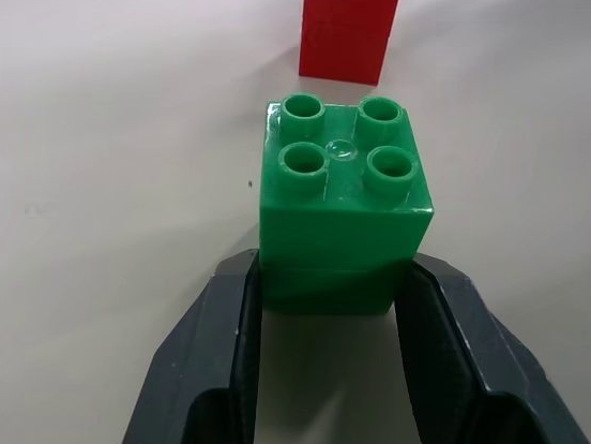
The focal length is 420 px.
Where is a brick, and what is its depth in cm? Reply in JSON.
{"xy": [342, 198], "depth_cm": 8.0}
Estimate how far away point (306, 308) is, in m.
0.095
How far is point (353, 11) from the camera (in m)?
0.145
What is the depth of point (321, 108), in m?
0.092
